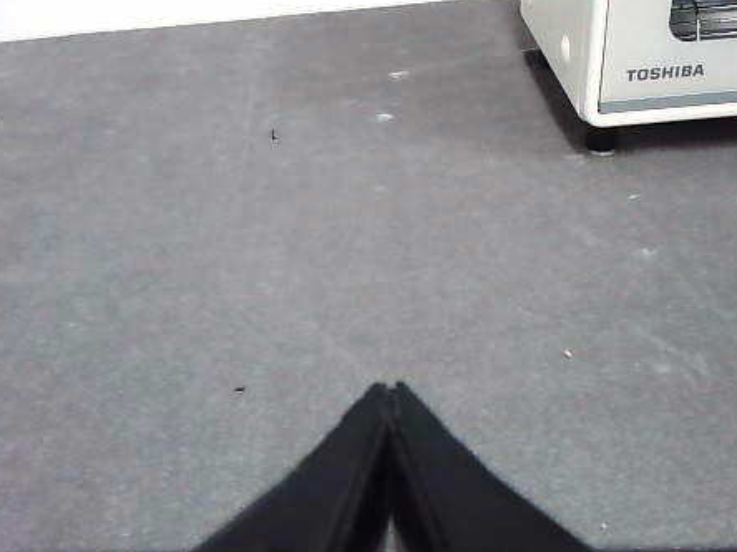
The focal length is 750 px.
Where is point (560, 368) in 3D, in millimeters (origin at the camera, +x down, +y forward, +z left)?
(37, 297, -76)

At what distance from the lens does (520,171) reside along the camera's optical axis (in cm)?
43.1

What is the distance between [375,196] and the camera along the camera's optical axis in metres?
0.423

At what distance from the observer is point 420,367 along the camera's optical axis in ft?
1.003

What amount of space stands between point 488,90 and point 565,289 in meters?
0.240

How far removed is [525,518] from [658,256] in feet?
0.963

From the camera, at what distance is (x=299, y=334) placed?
33.0 cm

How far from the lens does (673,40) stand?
38.6cm

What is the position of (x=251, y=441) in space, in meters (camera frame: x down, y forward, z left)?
(0.061, 0.282, 0.043)

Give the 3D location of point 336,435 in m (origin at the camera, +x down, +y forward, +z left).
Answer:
(0.023, 0.109, 0.005)

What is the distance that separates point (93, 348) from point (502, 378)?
6.98 inches

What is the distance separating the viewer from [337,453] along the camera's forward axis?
103mm

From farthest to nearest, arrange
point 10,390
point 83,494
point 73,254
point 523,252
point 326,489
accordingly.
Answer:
point 73,254, point 523,252, point 10,390, point 83,494, point 326,489

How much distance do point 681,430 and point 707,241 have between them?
0.125 meters

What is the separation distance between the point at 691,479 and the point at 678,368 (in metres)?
0.053

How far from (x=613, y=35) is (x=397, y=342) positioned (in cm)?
20.1

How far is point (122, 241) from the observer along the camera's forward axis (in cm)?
40.6

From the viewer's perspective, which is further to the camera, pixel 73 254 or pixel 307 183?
pixel 307 183

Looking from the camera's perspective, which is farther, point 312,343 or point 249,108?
point 249,108

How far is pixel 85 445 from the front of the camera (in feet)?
0.948

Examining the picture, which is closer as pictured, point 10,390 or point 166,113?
point 10,390

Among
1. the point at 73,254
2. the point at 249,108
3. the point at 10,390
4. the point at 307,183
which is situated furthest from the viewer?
the point at 249,108

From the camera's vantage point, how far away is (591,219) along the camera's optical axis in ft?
1.255
